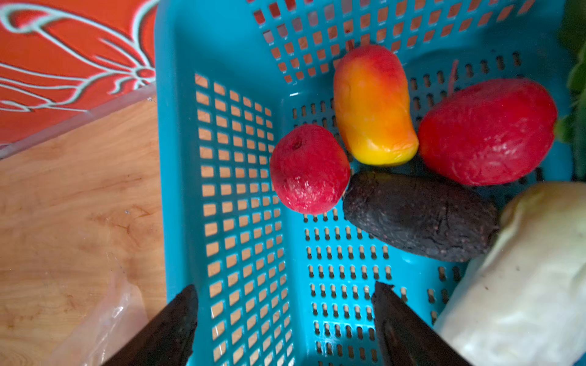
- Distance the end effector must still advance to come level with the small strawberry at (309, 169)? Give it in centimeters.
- I'd say 5.8 centimeters.
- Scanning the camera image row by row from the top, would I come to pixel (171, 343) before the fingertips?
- No.
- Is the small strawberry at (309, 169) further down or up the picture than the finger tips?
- In the picture, the small strawberry at (309, 169) appears further up.
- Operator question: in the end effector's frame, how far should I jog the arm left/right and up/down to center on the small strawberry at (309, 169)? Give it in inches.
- The gripper should go 0.7 inches right and 1.2 inches up.
